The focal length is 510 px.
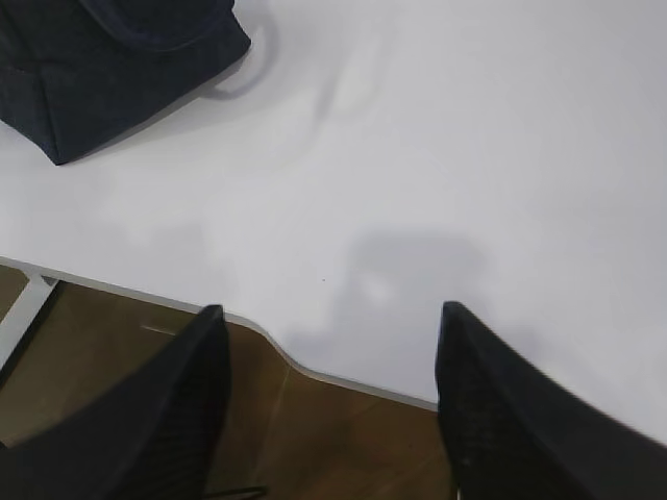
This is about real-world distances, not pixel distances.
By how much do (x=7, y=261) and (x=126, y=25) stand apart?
212 mm

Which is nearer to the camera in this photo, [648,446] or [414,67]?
[648,446]

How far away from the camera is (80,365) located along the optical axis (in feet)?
3.530

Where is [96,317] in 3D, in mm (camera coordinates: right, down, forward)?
(-526, 190, 1133)

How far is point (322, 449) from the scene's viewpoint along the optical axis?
41.22 inches

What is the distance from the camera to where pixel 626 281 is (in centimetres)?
41.1

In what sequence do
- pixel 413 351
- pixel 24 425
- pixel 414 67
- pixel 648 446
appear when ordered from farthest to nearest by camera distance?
pixel 24 425 > pixel 414 67 > pixel 413 351 > pixel 648 446

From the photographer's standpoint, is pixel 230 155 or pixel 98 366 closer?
pixel 230 155

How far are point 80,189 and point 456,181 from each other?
33.2cm

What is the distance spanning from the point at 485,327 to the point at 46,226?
419 millimetres

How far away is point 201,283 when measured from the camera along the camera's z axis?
0.401 m

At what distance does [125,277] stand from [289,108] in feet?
0.735

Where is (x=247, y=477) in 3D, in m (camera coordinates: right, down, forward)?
(-0.175, 0.489, 1.021)

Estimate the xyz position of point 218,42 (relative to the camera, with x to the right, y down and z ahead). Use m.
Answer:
(-0.110, -0.177, 0.482)

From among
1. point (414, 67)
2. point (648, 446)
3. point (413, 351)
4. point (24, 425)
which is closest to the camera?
point (648, 446)

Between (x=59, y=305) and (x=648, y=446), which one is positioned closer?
(x=648, y=446)

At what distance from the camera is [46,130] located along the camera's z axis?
0.434 meters

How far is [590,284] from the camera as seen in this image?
40.9 centimetres

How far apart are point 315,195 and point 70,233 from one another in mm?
204

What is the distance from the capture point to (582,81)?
1.767 ft

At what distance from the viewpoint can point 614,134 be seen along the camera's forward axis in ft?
1.636

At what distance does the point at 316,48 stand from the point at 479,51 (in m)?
0.179

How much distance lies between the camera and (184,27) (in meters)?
0.412
